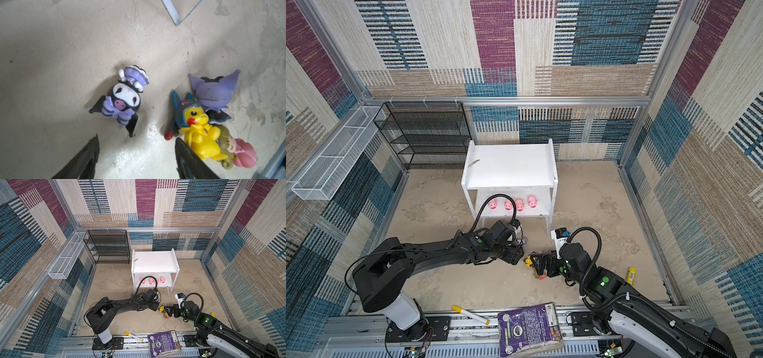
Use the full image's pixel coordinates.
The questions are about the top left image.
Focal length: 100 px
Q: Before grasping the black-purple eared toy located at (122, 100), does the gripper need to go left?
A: Yes.
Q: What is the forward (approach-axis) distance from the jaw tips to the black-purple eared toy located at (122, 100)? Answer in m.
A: 0.018 meters more.
